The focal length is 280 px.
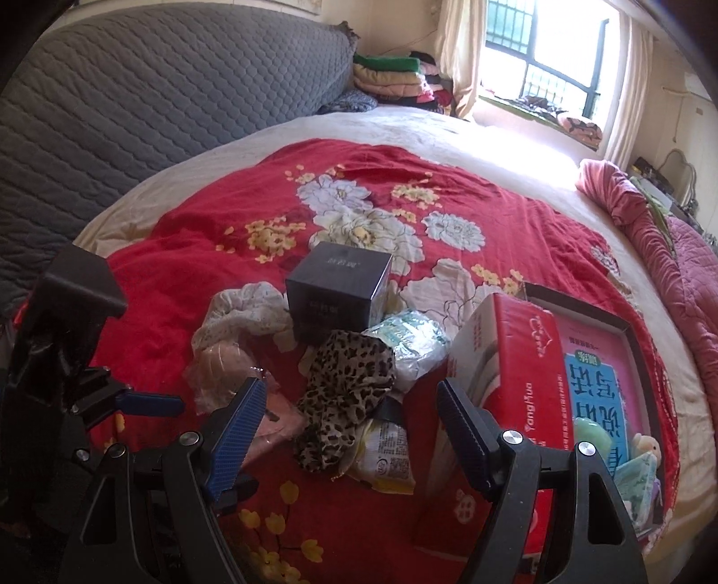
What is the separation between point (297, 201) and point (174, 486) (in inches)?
17.56

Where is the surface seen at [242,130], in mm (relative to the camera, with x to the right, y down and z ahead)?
(-377, -602, 745)

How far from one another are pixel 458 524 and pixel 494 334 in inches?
4.65

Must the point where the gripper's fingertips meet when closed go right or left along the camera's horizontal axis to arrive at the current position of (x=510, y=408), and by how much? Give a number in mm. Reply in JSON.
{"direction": "right", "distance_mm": 85}

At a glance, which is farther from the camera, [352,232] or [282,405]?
[352,232]

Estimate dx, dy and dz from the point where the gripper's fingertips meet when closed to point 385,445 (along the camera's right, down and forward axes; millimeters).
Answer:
(20, 55, 40)

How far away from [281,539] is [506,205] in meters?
0.653

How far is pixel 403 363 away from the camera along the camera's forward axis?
19.5 cm

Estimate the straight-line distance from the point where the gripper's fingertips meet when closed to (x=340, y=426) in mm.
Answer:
53

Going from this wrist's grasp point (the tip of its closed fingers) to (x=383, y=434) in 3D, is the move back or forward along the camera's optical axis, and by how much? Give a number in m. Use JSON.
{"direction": "forward", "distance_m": 0.043}

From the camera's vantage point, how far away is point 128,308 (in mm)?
244

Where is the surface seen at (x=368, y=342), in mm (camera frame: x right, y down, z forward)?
(10, 23, 184)

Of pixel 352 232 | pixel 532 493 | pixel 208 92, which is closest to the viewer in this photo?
pixel 532 493

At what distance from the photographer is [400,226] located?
0.396 meters

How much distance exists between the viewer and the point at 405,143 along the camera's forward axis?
0.743 metres

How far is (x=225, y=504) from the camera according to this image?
102mm

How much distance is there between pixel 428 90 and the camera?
1.395 metres

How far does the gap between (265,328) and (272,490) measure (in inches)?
5.01

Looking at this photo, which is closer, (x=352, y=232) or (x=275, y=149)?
(x=352, y=232)

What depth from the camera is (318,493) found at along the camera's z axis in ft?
0.531

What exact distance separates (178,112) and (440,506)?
0.905 m

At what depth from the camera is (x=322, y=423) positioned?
0.548ft

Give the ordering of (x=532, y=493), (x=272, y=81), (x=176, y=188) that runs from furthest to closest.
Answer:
(x=272, y=81)
(x=176, y=188)
(x=532, y=493)

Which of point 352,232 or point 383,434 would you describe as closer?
point 383,434

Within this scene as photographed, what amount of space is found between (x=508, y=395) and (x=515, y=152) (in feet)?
4.174

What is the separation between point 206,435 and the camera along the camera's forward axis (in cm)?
7.5

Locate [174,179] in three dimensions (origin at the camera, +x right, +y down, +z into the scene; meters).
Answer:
(-0.403, -0.290, 0.480)
